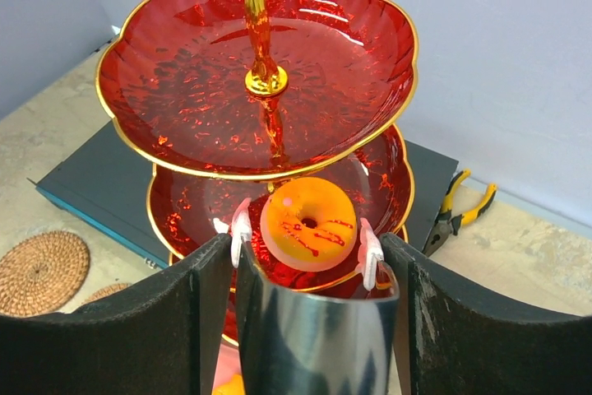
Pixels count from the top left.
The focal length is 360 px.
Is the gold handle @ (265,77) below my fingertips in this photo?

No.

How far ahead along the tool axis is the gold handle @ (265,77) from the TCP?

9.0 cm.

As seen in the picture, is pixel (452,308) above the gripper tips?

No.

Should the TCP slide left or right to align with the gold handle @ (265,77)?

Left.

